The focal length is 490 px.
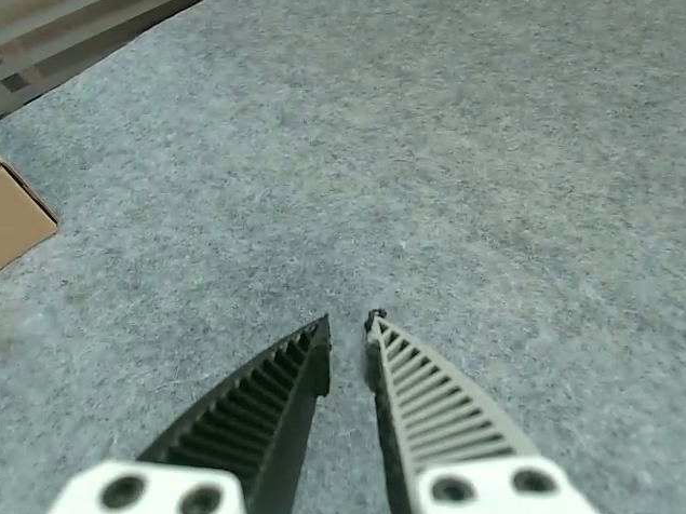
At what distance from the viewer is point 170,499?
0.071 m

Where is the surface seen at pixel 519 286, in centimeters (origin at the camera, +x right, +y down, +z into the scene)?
(7.9, 1.3, 22.1)

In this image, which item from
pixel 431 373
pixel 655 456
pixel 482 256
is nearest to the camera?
pixel 431 373

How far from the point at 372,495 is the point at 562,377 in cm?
8.7

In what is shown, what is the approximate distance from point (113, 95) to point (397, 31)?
8.19 inches

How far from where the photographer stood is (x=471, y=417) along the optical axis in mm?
92

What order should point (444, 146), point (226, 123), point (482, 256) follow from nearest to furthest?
point (482, 256)
point (444, 146)
point (226, 123)

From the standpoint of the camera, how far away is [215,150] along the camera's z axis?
29.8 cm

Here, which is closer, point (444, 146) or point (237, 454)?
point (237, 454)

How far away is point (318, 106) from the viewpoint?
1.033 ft

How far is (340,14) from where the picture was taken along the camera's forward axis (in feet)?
1.250

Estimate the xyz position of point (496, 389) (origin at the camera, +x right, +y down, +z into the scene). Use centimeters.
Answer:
(6.1, 5.2, 19.4)

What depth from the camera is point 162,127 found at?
31.7 cm

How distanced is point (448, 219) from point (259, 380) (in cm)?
16.4

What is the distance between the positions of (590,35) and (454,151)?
15.0cm

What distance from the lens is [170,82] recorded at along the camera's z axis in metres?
0.347

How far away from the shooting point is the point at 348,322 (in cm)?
22.0

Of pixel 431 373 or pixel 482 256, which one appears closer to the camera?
pixel 431 373

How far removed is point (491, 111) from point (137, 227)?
0.216 m

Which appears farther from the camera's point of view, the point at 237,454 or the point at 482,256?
the point at 482,256

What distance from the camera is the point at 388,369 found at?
11.0 cm

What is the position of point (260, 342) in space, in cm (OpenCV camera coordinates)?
(-3.7, 3.8, 21.7)

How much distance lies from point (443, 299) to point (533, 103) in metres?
0.152
